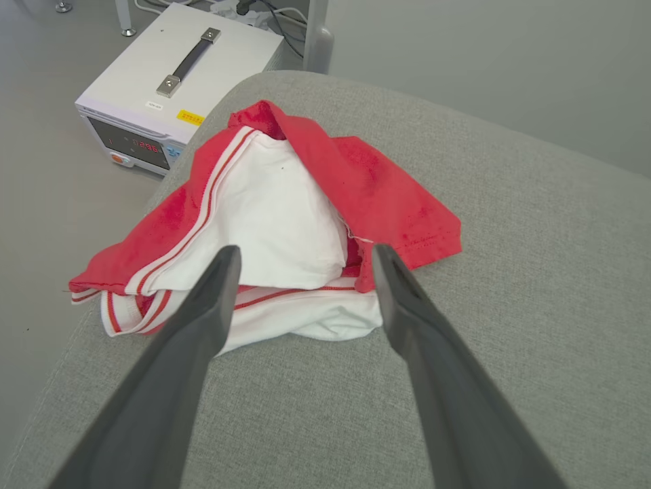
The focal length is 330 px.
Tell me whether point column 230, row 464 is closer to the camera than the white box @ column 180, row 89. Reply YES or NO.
YES.

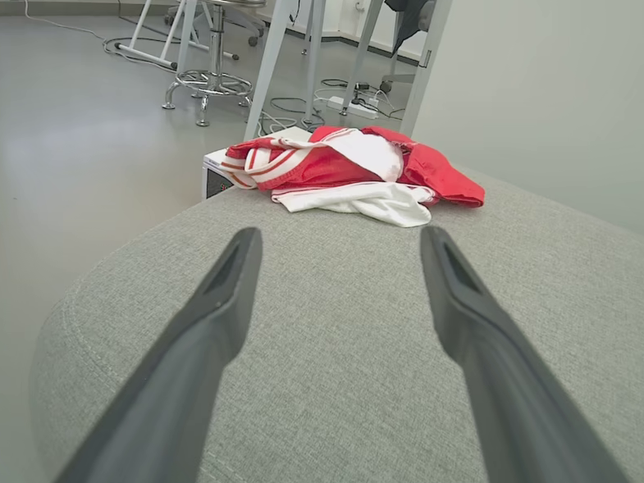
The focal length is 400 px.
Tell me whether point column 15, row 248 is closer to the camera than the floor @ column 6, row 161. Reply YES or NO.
YES.

